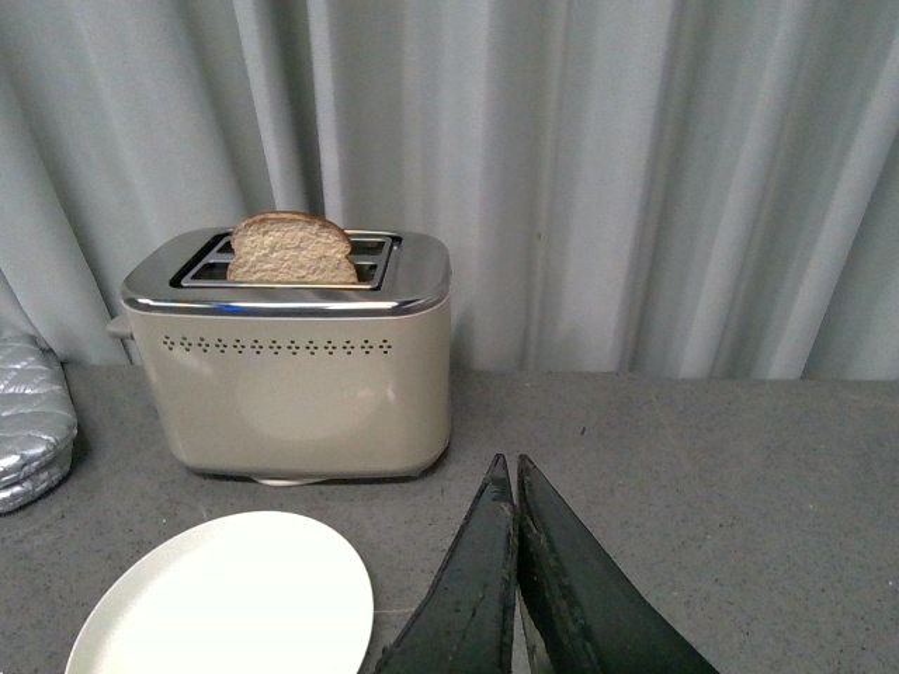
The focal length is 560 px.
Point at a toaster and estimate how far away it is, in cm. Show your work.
Position in the image: (285, 385)
Edges: (141, 356), (448, 356)
Apparent span = 448 - 141 = 307 px
Physical span ≈ 23.5 cm
Distance from the camera = focal length × physical span / apparent span = 560 × 23.5 / 307 = 42.9 cm
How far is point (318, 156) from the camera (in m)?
0.581
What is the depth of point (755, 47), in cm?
48.8
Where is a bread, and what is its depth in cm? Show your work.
Position in the image: (283, 246)
Edges: (233, 246), (351, 248)
Apparent span = √((351 - 233)² + (248 - 246)²) = 118 px
Physical span ≈ 9.1 cm
Distance from the camera = focal length × physical span / apparent span = 560 × 9.1 / 118 = 43.2 cm
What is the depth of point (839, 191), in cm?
54.7
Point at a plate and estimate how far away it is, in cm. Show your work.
Position in the image: (250, 590)
Edges: (107, 592), (371, 592)
Apparent span = 371 - 107 = 264 px
Physical span ≈ 17.9 cm
Distance from the camera = focal length × physical span / apparent span = 560 × 17.9 / 264 = 38.0 cm
